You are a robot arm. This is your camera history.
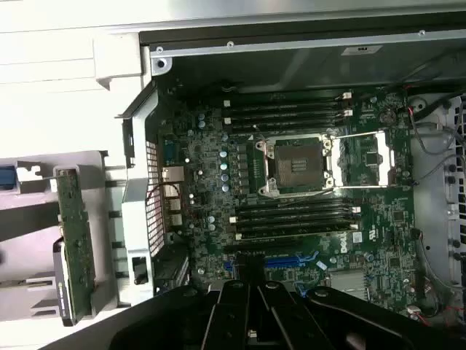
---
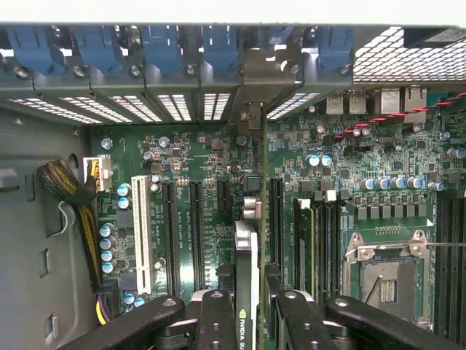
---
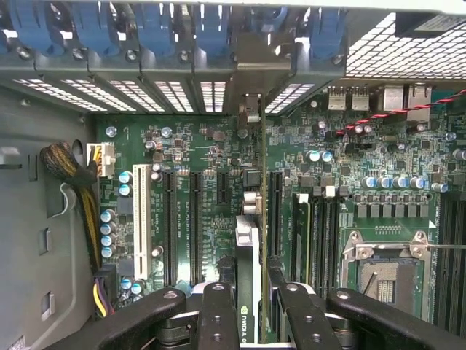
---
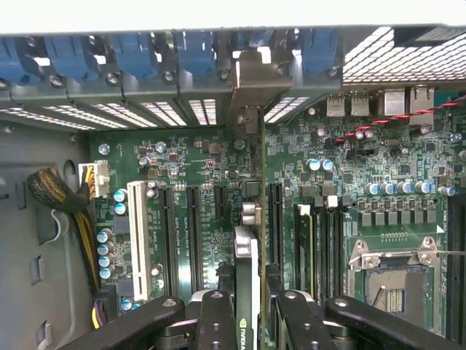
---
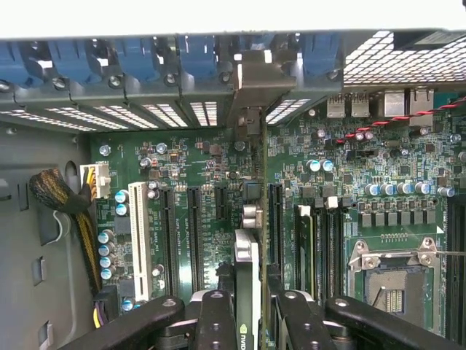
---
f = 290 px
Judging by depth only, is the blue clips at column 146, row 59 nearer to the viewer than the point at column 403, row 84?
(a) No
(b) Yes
(b)
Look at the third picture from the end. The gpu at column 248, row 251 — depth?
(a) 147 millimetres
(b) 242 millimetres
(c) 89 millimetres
(a)
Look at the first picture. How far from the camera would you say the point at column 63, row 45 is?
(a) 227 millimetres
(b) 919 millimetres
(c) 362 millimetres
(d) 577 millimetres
(c)
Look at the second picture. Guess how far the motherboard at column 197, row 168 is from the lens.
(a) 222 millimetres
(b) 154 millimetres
(a)
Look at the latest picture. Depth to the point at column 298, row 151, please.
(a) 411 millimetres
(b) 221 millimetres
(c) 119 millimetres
(b)
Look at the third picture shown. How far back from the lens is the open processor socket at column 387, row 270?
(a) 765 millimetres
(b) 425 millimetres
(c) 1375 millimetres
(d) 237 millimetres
(d)
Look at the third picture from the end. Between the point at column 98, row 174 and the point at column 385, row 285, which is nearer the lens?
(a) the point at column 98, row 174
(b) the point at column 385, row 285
(a)
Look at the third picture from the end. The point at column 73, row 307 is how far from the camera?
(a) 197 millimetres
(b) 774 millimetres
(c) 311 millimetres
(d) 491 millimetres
(a)
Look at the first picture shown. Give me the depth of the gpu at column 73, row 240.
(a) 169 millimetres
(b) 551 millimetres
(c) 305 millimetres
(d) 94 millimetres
(c)
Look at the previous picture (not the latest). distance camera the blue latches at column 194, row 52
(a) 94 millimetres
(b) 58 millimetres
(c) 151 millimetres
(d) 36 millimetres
(a)
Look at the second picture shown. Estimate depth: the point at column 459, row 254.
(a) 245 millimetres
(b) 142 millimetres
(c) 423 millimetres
(a)
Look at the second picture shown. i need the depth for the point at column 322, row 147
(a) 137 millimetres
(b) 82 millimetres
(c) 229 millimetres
(c)
